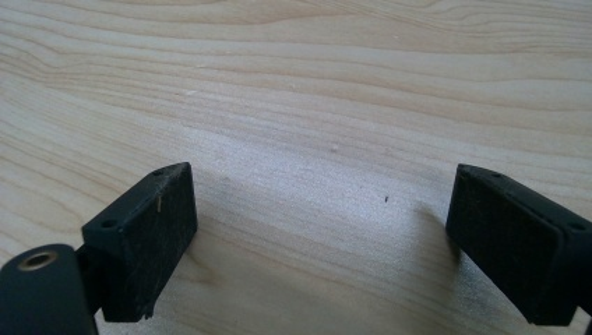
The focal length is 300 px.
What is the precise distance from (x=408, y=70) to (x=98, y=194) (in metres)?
0.131

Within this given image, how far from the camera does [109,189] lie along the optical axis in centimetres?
10.7

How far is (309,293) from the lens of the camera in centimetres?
9.2

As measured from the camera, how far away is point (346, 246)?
0.321 ft

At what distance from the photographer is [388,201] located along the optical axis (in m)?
0.105

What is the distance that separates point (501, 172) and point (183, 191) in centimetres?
10.9

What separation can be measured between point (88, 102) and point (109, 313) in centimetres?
9.7

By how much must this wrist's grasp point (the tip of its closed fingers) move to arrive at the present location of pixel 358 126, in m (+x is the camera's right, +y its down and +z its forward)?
(0.016, -0.022, 0.006)

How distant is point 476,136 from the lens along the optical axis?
11.6 centimetres

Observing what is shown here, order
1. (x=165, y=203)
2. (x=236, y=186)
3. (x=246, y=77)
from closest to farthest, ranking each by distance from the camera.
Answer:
(x=165, y=203), (x=236, y=186), (x=246, y=77)

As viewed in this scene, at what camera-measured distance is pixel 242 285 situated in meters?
0.093

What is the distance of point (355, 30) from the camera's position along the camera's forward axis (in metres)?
0.143

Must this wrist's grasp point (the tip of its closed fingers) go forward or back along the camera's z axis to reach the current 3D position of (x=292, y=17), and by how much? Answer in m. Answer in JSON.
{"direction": "forward", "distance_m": 0.034}

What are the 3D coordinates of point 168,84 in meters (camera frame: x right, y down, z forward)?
(-0.054, -0.035, 0.128)

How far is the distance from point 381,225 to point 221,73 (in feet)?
0.296

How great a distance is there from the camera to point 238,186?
10.7 centimetres

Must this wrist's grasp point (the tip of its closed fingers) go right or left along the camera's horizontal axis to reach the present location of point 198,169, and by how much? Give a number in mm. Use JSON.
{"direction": "left", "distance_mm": 44}

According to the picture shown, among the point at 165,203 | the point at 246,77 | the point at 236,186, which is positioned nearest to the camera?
the point at 165,203

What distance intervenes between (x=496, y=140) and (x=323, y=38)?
85 millimetres

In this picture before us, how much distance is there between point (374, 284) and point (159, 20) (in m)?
0.150

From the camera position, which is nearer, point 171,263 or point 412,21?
point 171,263

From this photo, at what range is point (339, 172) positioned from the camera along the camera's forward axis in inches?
4.32

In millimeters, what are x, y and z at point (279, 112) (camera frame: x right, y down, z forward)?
(-6, -22, 121)

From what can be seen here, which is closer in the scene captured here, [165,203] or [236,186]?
[165,203]

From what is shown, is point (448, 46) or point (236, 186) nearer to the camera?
point (236, 186)

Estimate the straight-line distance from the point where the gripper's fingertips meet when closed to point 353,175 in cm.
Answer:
1.3

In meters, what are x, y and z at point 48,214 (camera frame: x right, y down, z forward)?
(-0.085, 0.016, 0.103)
